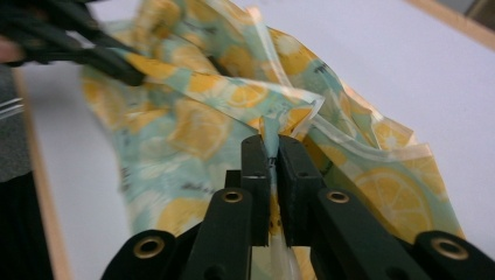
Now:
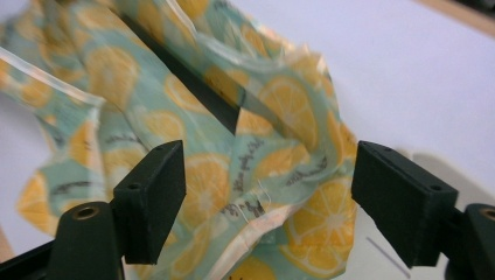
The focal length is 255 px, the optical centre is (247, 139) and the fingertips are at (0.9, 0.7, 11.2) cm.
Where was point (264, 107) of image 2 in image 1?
[357, 191]
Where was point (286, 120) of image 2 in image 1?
[385, 214]
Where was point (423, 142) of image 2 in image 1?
out of view
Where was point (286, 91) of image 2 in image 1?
[393, 186]
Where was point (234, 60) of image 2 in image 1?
[333, 136]
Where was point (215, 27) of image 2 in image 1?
[311, 87]
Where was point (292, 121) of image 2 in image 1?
[393, 218]
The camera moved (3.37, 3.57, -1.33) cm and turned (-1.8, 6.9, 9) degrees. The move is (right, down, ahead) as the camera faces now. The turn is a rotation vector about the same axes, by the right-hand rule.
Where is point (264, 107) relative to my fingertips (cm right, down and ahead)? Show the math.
Match in image 1: (357, 191)
Lens distortion: small
Corrected for the turn = (357, 191) rotated by (1.8, -6.9, -9) degrees = (328, 166)
Parallax in x = 328 − 264 = 64 px
Pixels from centre = 328 − 247 = 81 px
Depth = (focal length × move right − pixels from centre × move ahead) ÷ parallax = (255 × 3.37 − 81 × (-1.33)) ÷ 64 = (859.35 − (-107.73)) ÷ 64 = 967.08 ÷ 64 = 15.1 cm
Right of the camera = (x − centre x) × depth ÷ focal length = (264 − 247) × 15.1 ÷ 255 = 1.0 cm
Down from the camera = (y − centre y) × depth ÷ focal length = (107 − 139) × 15.1 ÷ 255 = -1.9 cm
Offset = (right, down, depth) − fingertips = (1.0, -1.9, 15.1) − (0.9, 0.7, 11.2) = (0.1, -2.6, 3.9) cm
Between the fingers? no
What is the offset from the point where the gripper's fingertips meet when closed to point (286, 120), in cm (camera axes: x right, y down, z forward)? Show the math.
Match in image 1: (385, 214)
Lens distortion: small
Corrected for the turn = (385, 214) rotated by (1.8, -6.9, -9) degrees = (355, 183)
Parallax in x = 355 − 286 = 69 px
Pixels from centre = 355 − 247 = 108 px
Depth = (focal length × move right − pixels from centre × move ahead) ÷ parallax = (255 × 3.37 − 108 × (-1.33)) ÷ 69 = (859.35 − (-143.64)) ÷ 69 = 1002.99 ÷ 69 = 14.5 cm
Right of the camera = (x − centre x) × depth ÷ focal length = (286 − 247) × 14.5 ÷ 255 = 2.2 cm
Down from the camera = (y − centre y) × depth ÷ focal length = (120 − 139) × 14.5 ÷ 255 = -1.1 cm
Offset = (right, down, depth) − fingertips = (2.2, -1.1, 14.5) − (0.9, 0.7, 11.2) = (1.3, -1.8, 3.3) cm
Between the fingers? no
